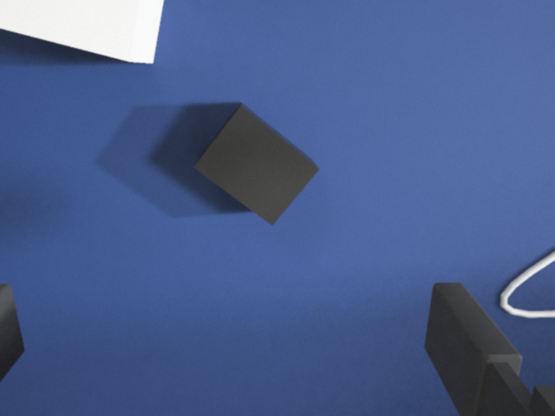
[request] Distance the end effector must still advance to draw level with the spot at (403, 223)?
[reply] About 0.140 m
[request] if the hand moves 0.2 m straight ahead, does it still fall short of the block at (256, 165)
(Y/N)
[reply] N
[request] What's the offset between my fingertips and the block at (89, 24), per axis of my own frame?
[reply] Left by 0.057 m, then up by 0.073 m, then forward by 0.091 m
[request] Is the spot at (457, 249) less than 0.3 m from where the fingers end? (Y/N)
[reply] Y
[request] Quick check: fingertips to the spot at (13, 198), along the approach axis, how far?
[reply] About 0.132 m
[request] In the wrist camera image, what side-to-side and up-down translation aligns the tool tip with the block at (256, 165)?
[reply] Right by 0.006 m, then up by 0.011 m
